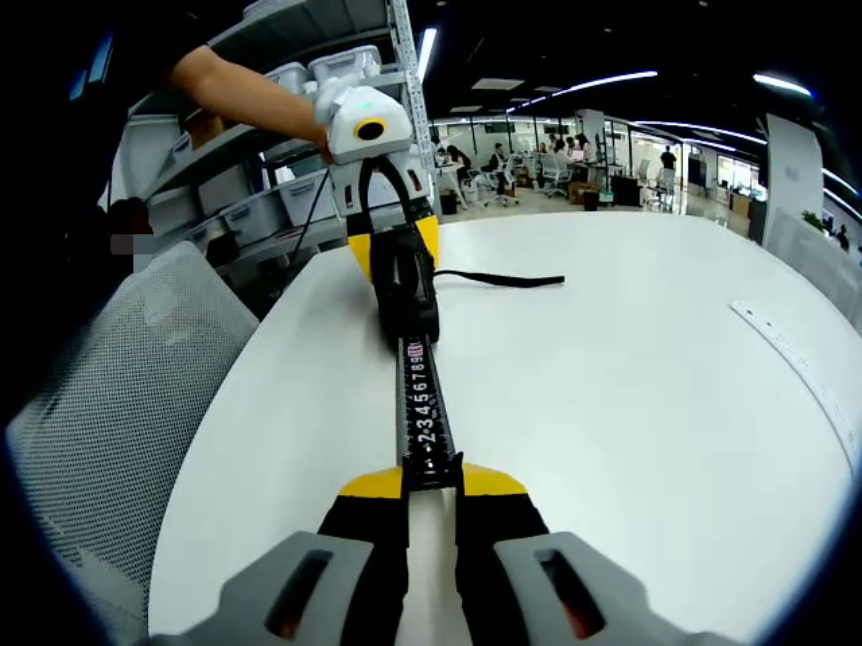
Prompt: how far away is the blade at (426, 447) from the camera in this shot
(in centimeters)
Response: Approximately 13 centimeters.

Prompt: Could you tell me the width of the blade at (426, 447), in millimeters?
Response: Approximately 25 millimeters.

